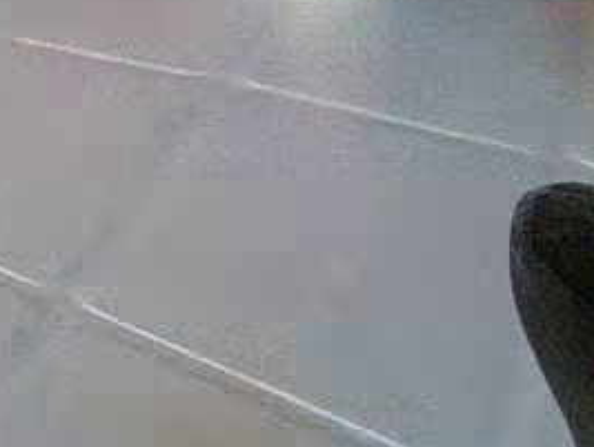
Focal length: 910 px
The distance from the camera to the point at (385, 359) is 20.3 centimetres.
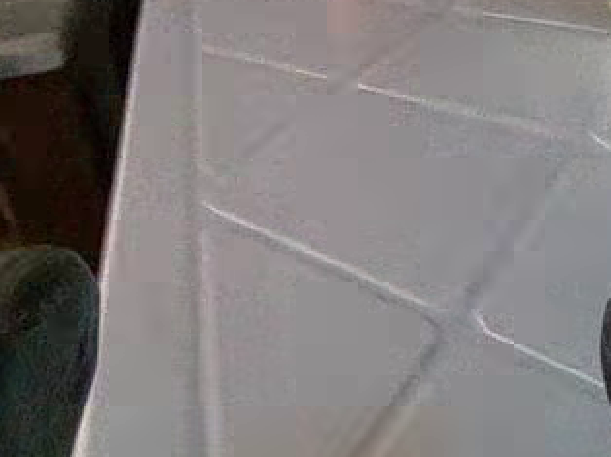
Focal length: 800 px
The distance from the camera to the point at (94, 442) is 17.6 centimetres.
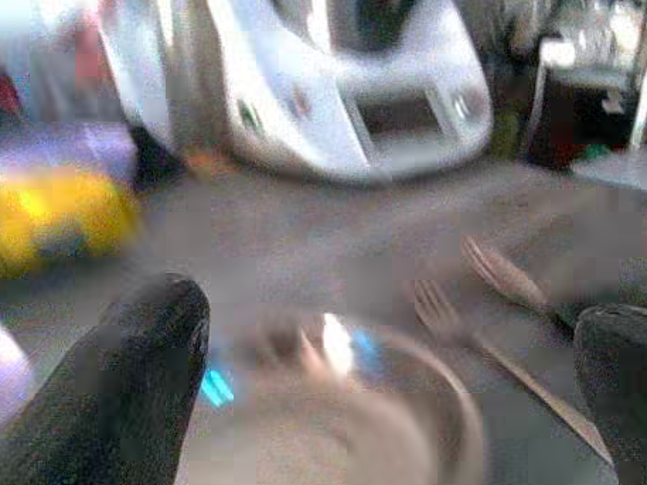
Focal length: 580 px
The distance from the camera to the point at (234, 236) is 48.8 centimetres.
